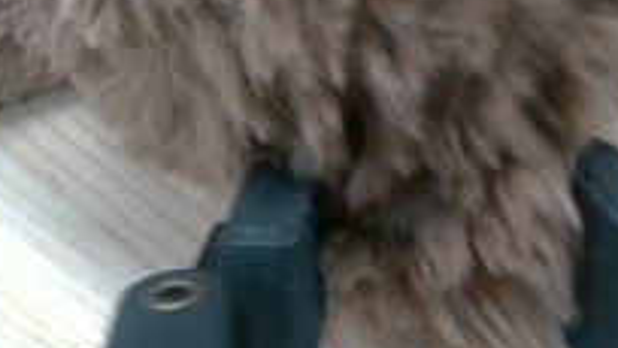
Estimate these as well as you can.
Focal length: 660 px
Query: Estimate depth: the point at (x=146, y=119).
[A] 0.131 m
[B] 0.184 m
[C] 0.067 m
[D] 0.094 m
Result: [D] 0.094 m
Query: Between the point at (x=310, y=59) and the point at (x=146, y=119), what's the distance?
[A] 0.029 m
[B] 0.060 m
[C] 0.042 m
Result: [A] 0.029 m
Query: The point at (x=571, y=31) — depth?
[A] 0.017 m
[B] 0.071 m
[C] 0.035 m
[D] 0.146 m
Result: [B] 0.071 m
Query: Distance of the point at (x=392, y=328) from the lens?
[A] 0.047 m
[B] 0.025 m
[C] 0.165 m
[D] 0.088 m
Result: [D] 0.088 m
Query: How far from the camera would you say the point at (x=310, y=59) is?
[A] 0.024 m
[B] 0.076 m
[C] 0.043 m
[D] 0.134 m
Result: [B] 0.076 m
Query: If I'm looking through this camera, how far away is the point at (x=165, y=31)?
[A] 0.043 m
[B] 0.084 m
Result: [B] 0.084 m
Query: Say the depth of the point at (x=152, y=134).
[A] 0.095 m
[B] 0.048 m
Result: [A] 0.095 m
